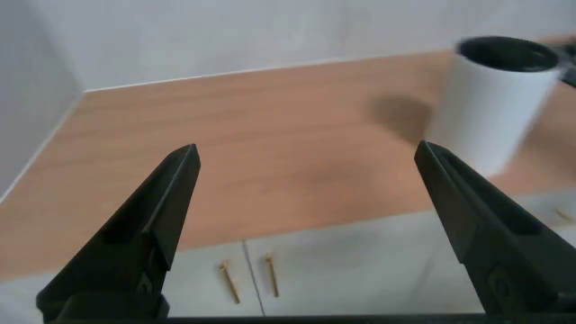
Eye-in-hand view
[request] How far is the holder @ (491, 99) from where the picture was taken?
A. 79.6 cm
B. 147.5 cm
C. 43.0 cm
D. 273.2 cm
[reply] C.
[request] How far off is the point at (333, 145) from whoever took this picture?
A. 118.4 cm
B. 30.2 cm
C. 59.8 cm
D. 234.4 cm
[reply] C.
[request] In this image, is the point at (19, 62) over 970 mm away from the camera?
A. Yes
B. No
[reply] B.
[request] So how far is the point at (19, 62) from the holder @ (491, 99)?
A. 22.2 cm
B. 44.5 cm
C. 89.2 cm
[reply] C.
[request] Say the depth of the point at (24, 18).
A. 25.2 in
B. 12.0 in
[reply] A.
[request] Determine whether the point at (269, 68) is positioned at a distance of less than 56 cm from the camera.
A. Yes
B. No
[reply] B.
